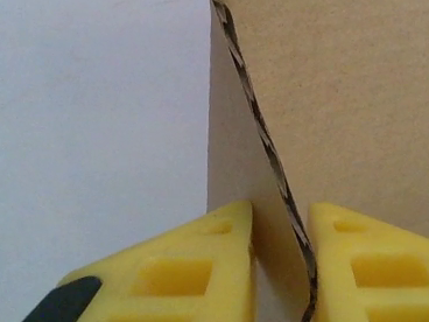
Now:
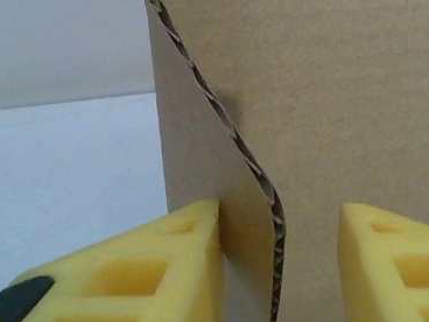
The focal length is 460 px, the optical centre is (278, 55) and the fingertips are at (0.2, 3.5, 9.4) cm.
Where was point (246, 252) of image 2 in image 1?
[276, 254]
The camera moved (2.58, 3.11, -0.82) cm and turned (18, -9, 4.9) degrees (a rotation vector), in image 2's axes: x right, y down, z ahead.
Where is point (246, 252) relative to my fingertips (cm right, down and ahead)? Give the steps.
Same point in image 1: (276, 254)
Lens distortion: small
Without the rotation = (276, 254) rotated by (-18, 9, -4.9) degrees = (386, 462)
Parallax in y = 462 - 252 = 210 px
Pixels from centre = 462 - 55 = 407 px
Depth = (focal length * move down - pixels from centre * move ahead) / parallax = (460 * 3.11 - 407 * (-0.82)) / 210 = (1430.6 - (-333.74)) / 210 = 1764.34 / 210 = 8.4 cm
Right of the camera = (x - centre x) * depth / focal length = (246 - 278) * 8.4 / 460 = -0.6 cm
Down from the camera = (y - centre y) * depth / focal length = (252 - 55) * 8.4 / 460 = 3.6 cm
Offset = (right, down, depth) - fingertips = (-0.6, 3.6, 8.4) - (0.2, 3.5, 9.4) = (-0.8, 0.1, -1.0) cm
If I closed now, would that point be between the fingertips? yes
